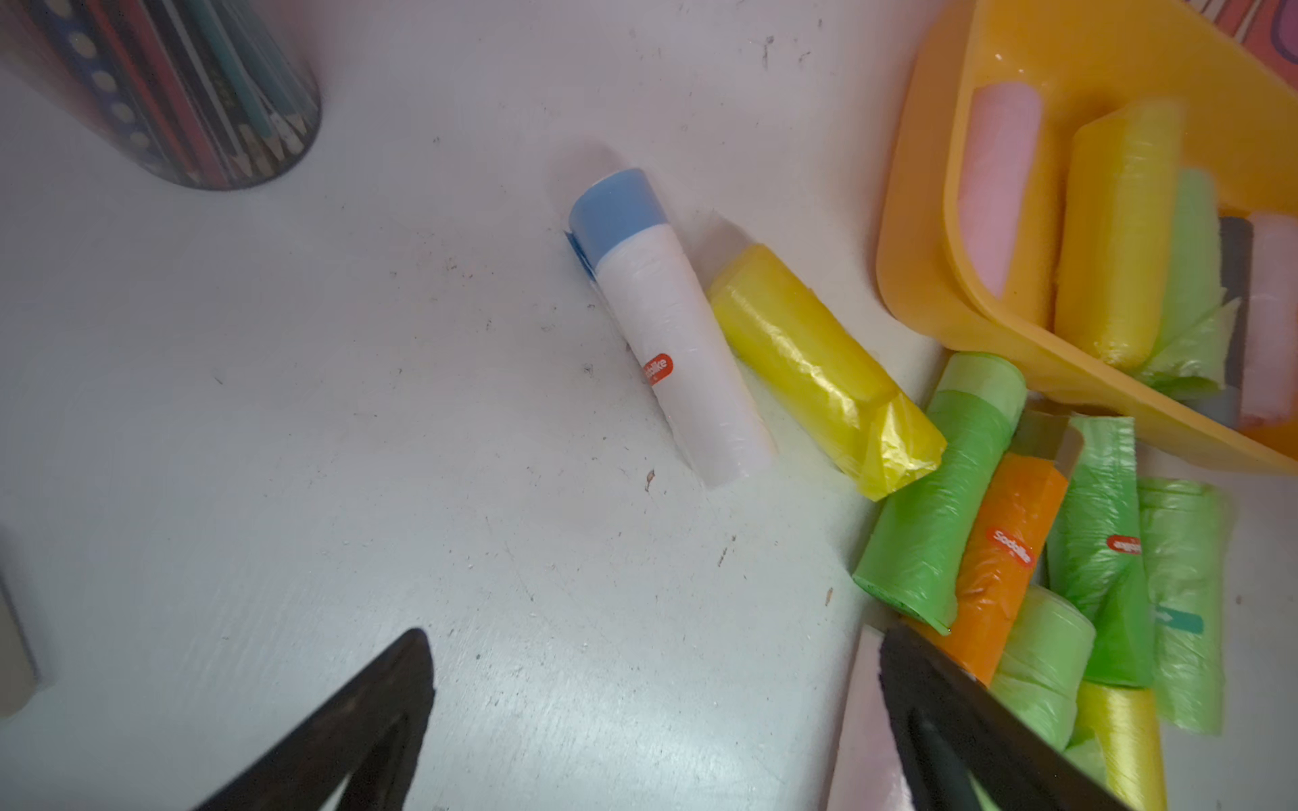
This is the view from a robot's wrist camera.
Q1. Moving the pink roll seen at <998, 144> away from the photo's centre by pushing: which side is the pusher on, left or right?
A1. Left

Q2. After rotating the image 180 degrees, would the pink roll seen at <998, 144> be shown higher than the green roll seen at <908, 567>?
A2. No

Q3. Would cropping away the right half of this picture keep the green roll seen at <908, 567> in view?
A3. No

